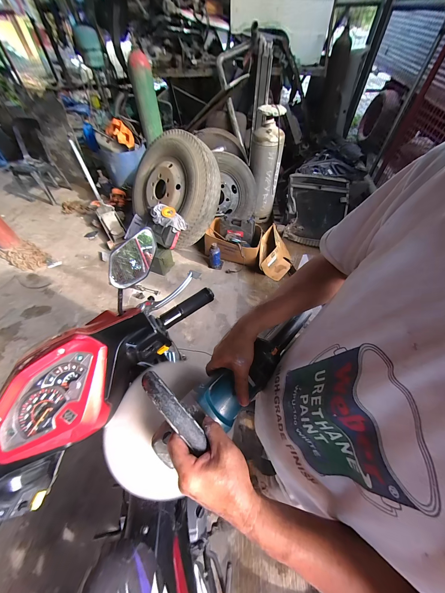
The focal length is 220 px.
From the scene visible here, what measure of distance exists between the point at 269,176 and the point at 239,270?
89.2 cm

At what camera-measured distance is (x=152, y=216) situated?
169.3 centimetres

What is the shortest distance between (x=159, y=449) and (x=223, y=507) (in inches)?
6.06

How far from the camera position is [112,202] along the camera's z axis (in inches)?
92.94

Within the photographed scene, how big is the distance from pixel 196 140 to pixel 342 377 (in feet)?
6.17

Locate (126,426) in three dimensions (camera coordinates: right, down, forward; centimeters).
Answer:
(-18.4, 25.0, 42.2)

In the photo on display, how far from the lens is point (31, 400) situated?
37.6 cm

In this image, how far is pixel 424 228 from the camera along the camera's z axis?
0.601ft

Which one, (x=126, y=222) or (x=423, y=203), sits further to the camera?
(x=126, y=222)

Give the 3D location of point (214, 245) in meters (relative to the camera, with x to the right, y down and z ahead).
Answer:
(-0.064, -0.420, 1.814)

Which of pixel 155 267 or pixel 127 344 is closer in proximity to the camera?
pixel 127 344

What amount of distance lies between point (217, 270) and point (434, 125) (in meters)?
2.06

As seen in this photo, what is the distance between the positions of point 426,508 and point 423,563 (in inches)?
2.04

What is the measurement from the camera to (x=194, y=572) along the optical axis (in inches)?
25.93

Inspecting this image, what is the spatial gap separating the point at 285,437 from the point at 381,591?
0.16 metres

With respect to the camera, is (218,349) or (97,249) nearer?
(218,349)

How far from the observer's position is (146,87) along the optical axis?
207.6 cm

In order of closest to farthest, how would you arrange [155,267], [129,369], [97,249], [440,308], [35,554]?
[440,308], [129,369], [35,554], [155,267], [97,249]

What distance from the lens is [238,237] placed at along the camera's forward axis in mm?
1950

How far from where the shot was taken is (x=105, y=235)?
7.118 ft

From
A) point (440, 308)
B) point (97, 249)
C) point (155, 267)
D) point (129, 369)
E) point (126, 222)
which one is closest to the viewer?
point (440, 308)

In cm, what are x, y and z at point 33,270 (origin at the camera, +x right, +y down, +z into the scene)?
(-165.0, -23.0, 191.0)

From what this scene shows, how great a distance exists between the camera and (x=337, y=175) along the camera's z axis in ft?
6.99
